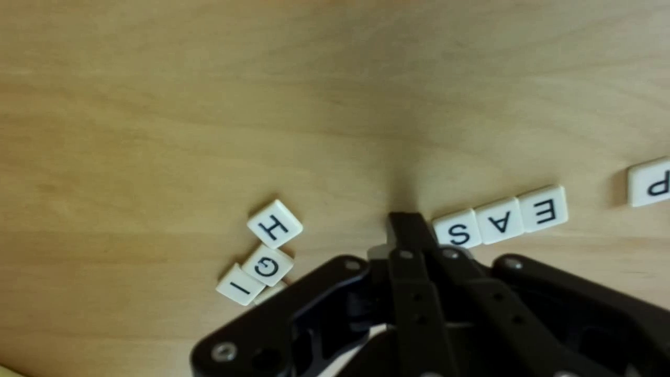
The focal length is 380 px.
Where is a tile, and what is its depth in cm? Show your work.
Position in the image: (273, 224)
Endpoints: (261, 210), (288, 241)
Size in pixels = sqrt((288 - 261)**2 + (241 - 210)**2) = 41 px
Actual size ~ 1.9 cm
Depth = focal length * actual size / size in pixels = 380 * 1.9 / 41 = 17.6 cm
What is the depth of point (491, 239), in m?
0.17
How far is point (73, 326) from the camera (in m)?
0.21
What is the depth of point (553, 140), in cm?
15.6
